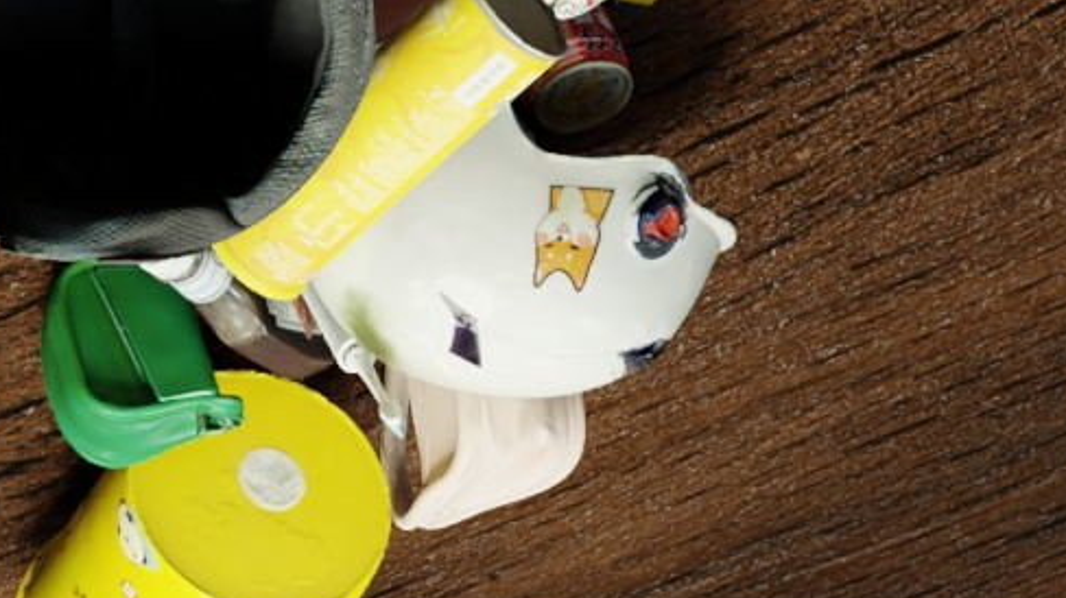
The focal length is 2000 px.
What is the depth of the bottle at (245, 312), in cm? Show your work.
Edge pixels: (168, 257), (309, 377)
Physical size ~ 12.0 cm
Size in the image = sqrt((309 - 168)**2 + (377 - 257)**2) = 185 px
Distance = focal length * physical size / size in the image = 2000 * 12.0 / 185 = 129.7 cm
